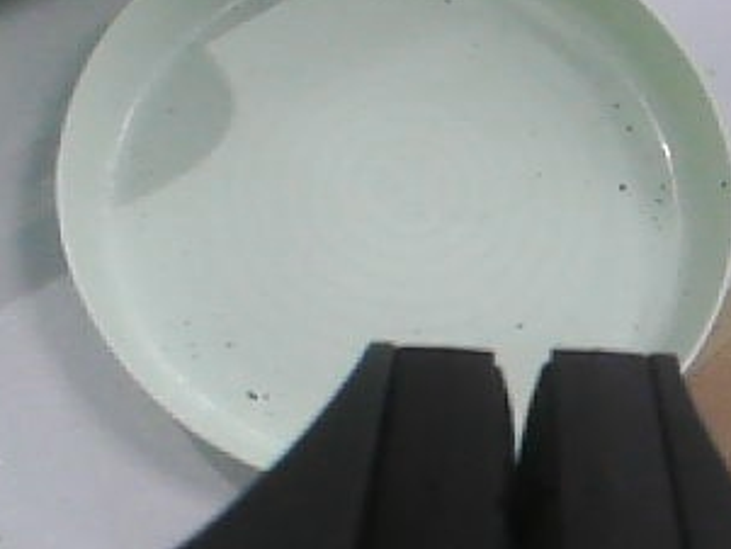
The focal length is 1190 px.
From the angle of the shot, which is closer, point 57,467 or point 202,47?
point 57,467

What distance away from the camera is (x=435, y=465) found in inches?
3.78

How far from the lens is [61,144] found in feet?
1.057

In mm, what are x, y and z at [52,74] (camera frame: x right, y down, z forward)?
(-89, -58, 355)

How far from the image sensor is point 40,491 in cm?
31.0

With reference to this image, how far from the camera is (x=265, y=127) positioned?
34.7cm

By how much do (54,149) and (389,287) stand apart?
0.333 ft

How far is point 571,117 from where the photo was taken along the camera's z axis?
35.6cm

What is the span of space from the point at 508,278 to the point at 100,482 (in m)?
0.117

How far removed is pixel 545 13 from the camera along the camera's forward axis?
14.52 inches

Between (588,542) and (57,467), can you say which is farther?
(57,467)

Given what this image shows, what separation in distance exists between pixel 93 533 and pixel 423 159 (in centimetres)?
13.1

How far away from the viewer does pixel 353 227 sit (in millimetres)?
337

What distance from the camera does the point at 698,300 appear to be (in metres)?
0.322

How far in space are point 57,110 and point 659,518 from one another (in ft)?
0.960

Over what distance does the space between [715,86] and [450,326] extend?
124mm

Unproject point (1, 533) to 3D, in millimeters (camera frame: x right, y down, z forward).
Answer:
(-85, 60, 306)

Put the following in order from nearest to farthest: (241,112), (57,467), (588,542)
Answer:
1. (588,542)
2. (57,467)
3. (241,112)

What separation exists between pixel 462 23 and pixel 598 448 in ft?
0.940

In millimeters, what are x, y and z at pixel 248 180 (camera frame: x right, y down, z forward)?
(-32, -26, 341)

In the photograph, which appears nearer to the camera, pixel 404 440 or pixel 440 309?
pixel 404 440

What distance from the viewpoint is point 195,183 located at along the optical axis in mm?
339

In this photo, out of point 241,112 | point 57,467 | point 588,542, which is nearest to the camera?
point 588,542
